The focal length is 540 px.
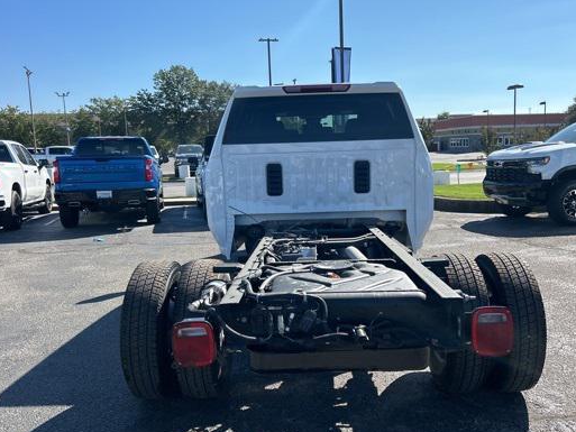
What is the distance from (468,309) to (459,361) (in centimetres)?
66

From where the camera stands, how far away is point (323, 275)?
10.6 ft

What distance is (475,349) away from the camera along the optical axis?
8.49 feet

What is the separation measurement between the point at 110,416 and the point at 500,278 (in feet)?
8.44

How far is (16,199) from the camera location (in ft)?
39.2

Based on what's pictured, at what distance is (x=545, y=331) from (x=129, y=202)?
10042 millimetres

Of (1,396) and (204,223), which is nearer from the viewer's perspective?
(1,396)

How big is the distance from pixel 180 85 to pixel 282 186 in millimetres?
53540

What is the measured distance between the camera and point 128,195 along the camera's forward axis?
38.2 ft

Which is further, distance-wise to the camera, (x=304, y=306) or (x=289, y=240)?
(x=289, y=240)

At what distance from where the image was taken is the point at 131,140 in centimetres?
1351

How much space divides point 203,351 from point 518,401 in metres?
2.07

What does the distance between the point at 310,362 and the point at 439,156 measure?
64.5 meters

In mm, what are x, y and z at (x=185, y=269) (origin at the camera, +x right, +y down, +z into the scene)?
(-653, 345, 3437)

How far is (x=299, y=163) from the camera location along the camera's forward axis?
5058 mm

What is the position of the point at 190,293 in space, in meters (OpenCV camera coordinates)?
(-0.59, 0.47, 3.23)

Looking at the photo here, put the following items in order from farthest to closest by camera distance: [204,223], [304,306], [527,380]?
[204,223] → [527,380] → [304,306]

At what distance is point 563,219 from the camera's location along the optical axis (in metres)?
10.3

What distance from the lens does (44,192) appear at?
14674 millimetres

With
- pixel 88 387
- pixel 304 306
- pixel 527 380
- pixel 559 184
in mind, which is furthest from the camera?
pixel 559 184

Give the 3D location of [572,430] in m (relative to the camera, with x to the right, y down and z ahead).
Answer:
(1.62, 1.22, 2.99)

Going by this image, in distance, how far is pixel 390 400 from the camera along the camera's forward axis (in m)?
3.45

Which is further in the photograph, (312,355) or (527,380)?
(527,380)
